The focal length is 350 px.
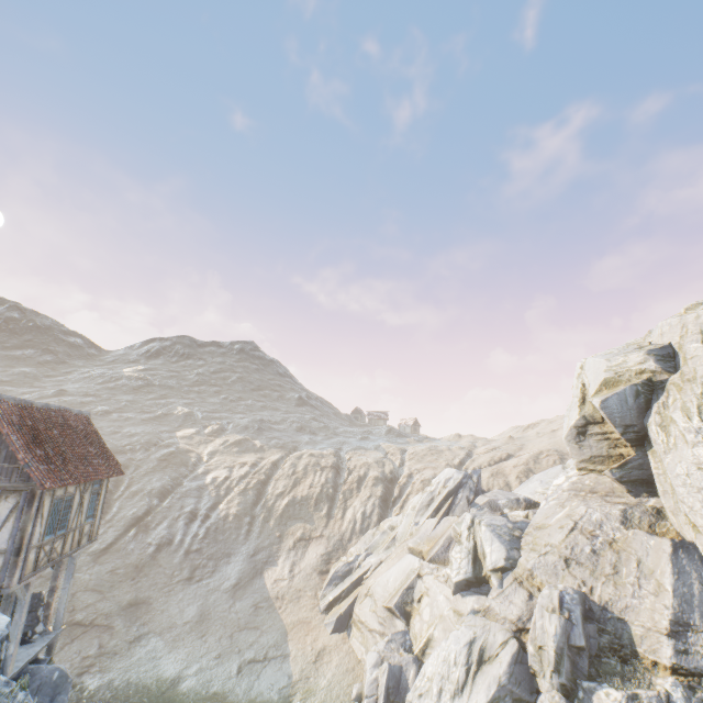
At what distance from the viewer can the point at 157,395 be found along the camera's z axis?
7950 cm

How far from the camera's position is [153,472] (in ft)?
150

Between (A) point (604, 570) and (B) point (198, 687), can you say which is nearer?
(A) point (604, 570)

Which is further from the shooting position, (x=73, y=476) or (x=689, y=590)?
(x=689, y=590)

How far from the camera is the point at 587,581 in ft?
58.7

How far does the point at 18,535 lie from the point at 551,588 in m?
22.4

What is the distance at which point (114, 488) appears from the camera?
4134 centimetres

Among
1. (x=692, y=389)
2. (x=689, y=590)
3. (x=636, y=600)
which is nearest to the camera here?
(x=689, y=590)

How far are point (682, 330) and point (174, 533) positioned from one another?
145ft

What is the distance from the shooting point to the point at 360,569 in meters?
30.5

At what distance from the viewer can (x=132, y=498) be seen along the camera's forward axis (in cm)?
3978

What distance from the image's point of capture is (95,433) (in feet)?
60.6

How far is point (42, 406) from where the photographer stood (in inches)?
591

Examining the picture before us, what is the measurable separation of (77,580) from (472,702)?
100 feet

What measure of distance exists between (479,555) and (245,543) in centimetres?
2382

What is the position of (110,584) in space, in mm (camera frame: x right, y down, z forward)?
(-19710, 19081, 28734)

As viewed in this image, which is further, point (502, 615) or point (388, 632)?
point (388, 632)

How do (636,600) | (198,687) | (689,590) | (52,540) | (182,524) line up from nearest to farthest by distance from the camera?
(52,540) < (689,590) < (636,600) < (198,687) < (182,524)

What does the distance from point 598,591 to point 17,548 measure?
2436cm

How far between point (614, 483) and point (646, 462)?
2640 millimetres

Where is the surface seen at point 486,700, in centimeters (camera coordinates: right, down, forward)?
(583, 1510, 1522)

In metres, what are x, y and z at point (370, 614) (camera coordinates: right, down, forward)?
(1.37, 18.80, 25.12)

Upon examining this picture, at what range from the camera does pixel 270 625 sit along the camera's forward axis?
26297 millimetres
